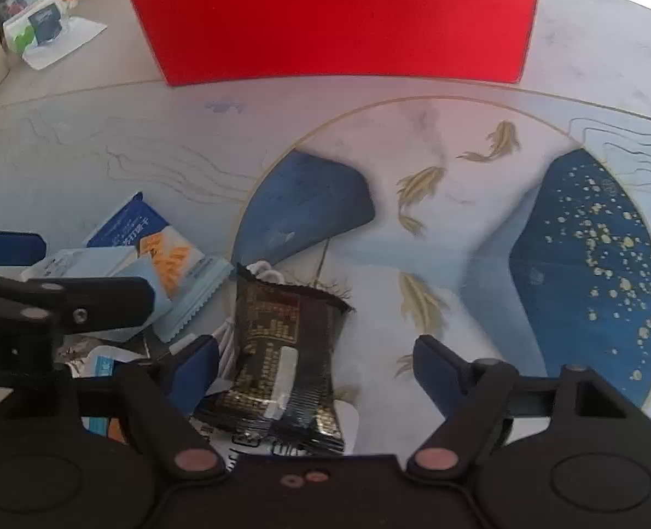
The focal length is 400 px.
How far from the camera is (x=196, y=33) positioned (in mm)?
247

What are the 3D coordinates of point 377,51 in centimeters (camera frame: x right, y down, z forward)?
(3.6, -14.6, 25.2)

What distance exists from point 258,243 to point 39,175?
0.216 m

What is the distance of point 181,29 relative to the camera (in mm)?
245

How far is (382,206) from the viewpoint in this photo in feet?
0.707

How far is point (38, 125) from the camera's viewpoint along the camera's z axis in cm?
31.1

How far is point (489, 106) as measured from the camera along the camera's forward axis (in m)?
0.248

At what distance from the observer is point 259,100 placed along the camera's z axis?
10.73 inches

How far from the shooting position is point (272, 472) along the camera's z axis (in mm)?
55

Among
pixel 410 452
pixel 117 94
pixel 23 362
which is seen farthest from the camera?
pixel 117 94

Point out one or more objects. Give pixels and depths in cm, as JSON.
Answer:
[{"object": "dark snack packet", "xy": [286, 350], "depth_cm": 13.1}]

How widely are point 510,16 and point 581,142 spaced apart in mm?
95

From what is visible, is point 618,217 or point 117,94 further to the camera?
point 117,94

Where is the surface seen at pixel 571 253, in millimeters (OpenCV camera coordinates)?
(131, -5, 189)

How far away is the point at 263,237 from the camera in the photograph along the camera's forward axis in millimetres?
214

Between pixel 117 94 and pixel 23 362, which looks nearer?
pixel 23 362

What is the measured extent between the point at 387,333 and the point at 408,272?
3.3 cm

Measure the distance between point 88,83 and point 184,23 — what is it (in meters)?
0.166
